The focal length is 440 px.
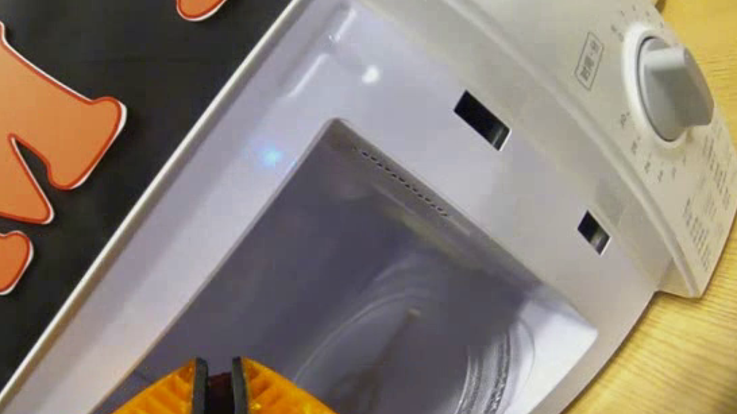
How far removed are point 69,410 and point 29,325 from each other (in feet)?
1.80

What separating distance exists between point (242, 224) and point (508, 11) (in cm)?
9.9

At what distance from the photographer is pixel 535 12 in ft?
0.34

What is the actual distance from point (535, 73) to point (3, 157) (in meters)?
0.64

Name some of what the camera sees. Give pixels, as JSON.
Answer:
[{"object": "control knob", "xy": [674, 88]}]

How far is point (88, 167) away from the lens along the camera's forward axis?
0.48 meters

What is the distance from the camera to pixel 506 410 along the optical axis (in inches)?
7.99

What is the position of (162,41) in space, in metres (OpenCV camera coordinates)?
(-0.267, -0.259, 0.496)

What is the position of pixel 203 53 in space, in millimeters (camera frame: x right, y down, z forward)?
(-213, -238, 517)

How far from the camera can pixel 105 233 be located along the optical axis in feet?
1.65

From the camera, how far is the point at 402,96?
0.12 m

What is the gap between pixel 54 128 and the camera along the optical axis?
0.46 meters

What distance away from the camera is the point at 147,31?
1.596 ft

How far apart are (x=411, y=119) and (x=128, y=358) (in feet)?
0.39

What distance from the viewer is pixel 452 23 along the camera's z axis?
104 mm

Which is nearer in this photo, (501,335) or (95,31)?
(501,335)

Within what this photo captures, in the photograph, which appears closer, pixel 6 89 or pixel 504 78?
pixel 504 78

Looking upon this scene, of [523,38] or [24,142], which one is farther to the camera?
[24,142]
